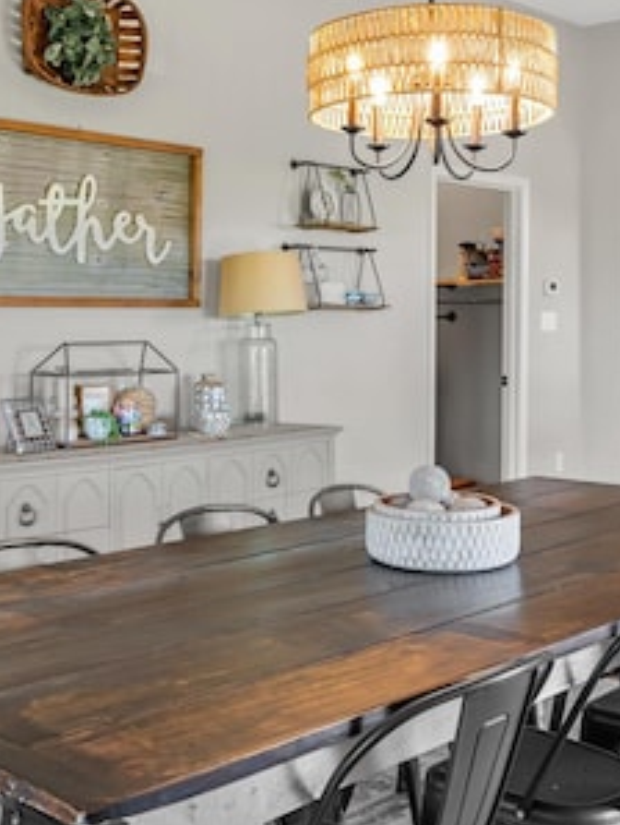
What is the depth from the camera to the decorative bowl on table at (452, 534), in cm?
227.5
